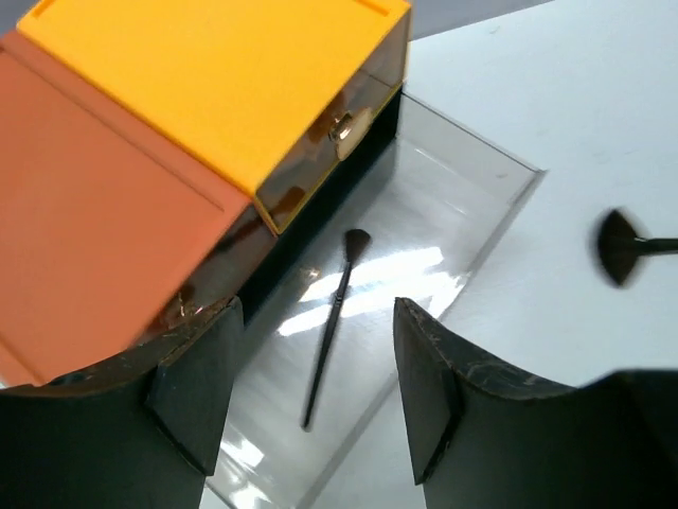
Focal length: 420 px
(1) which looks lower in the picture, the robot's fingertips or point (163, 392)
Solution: Point (163, 392).
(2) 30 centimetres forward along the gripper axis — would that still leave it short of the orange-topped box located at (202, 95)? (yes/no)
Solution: No.
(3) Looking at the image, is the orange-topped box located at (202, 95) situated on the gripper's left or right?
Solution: Left.
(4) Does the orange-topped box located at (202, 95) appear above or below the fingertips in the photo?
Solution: Above.
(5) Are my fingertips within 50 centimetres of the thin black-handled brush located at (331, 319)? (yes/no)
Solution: Yes.
